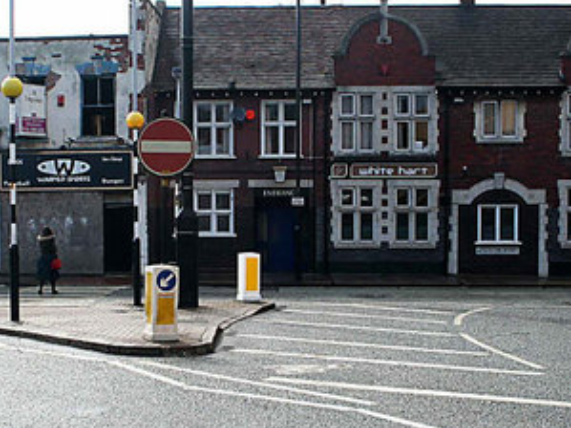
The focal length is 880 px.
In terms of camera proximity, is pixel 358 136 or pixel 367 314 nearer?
pixel 367 314

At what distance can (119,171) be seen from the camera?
90.6 ft

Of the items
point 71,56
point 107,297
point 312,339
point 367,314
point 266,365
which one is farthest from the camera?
point 71,56

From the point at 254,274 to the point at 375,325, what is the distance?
3935 millimetres

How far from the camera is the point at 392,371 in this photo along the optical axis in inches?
429

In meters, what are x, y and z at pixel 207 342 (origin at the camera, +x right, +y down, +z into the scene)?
(-1.09, 1.78, 12.15)

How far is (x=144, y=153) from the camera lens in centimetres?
1448

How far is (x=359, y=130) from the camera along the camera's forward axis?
28333mm

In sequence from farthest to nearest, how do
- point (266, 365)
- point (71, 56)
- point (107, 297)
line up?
point (71, 56)
point (107, 297)
point (266, 365)

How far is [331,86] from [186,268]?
13279 millimetres

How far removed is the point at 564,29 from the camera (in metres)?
30.5

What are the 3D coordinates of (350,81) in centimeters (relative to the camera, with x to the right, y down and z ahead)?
(205, -424, 2812)

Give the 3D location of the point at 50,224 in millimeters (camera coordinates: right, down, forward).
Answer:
(-7576, 345, 27834)

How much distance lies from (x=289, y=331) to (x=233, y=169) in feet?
46.3

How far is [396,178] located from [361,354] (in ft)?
54.1

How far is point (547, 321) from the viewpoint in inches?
645

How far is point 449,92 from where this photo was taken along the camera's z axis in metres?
28.3

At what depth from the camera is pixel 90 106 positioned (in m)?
27.9

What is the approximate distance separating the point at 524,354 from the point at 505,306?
6.99 m

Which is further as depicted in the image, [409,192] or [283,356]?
[409,192]

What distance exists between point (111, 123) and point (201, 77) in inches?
128

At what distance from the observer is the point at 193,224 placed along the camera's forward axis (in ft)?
51.5

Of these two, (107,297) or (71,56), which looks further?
(71,56)
